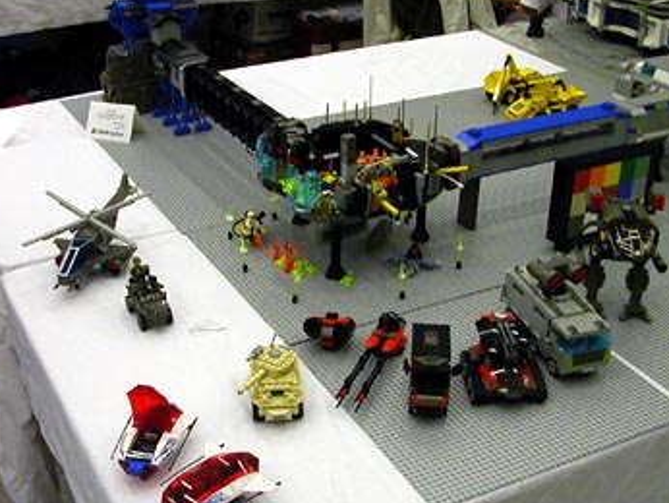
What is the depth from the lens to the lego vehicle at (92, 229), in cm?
161.4
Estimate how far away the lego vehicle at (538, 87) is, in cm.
225.0
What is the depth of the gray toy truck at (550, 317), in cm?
143.4
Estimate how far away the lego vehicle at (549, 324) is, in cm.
143.4
